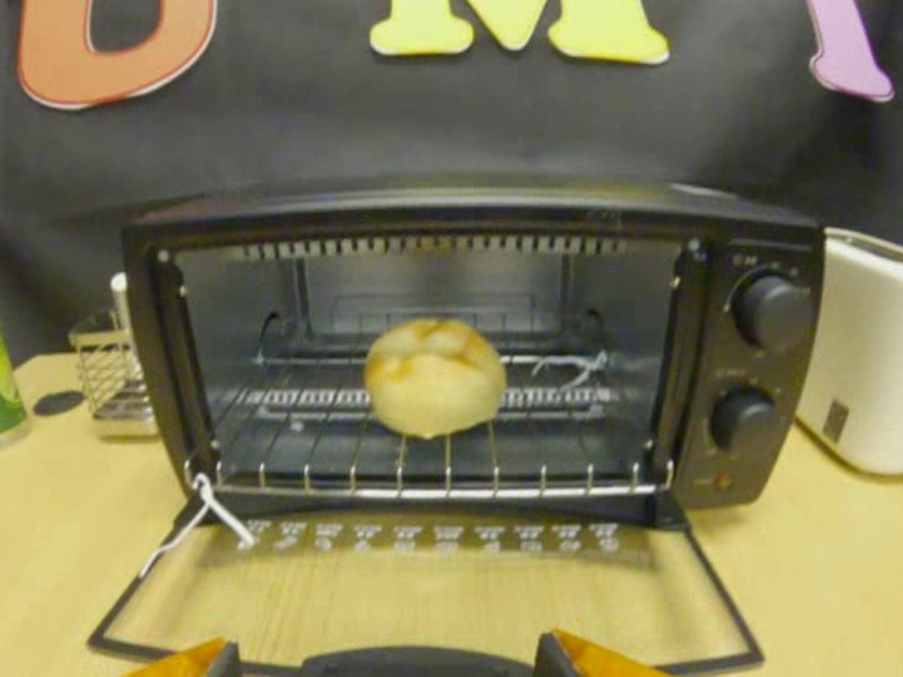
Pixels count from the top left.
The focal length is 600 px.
**open gripper how much for the bun at pixel (435, 376)? Reply in plain English.**
0.066 m

**Tell me the distance between the dropped door at pixel (424, 617) and the bun at pixel (435, 376). Reply in plain English.**
Approximately 0.125 m.

